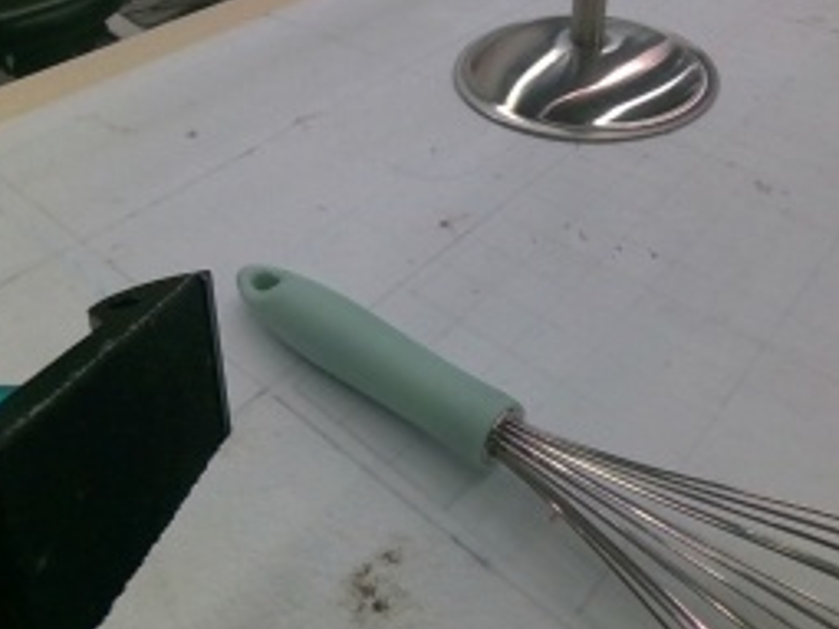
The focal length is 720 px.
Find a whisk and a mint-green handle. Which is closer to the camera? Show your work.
Whisk: pixel (768, 577), depth ≈ 19.3 cm
Mint-green handle: pixel (310, 317), depth ≈ 24.2 cm
Compare the depths: 19.3 < 24.2
Closer to the camera: whisk
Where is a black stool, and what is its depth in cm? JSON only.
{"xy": [14, 4], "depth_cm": 100.6}
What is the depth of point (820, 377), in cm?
24.5
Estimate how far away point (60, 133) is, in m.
0.368
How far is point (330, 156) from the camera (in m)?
0.349
